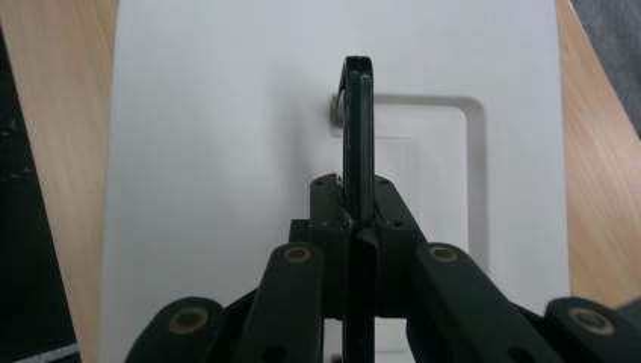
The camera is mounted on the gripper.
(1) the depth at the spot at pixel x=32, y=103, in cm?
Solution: About 31.3 centimeters.
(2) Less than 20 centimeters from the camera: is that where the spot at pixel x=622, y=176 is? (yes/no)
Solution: No.
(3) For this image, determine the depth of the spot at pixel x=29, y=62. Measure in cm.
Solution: About 31.9 centimeters.
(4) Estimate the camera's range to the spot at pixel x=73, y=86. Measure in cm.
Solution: About 31.8 centimeters.
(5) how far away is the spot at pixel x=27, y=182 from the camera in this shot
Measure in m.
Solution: About 0.341 meters.
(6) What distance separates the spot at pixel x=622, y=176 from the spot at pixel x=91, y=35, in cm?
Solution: About 57.0 centimeters.
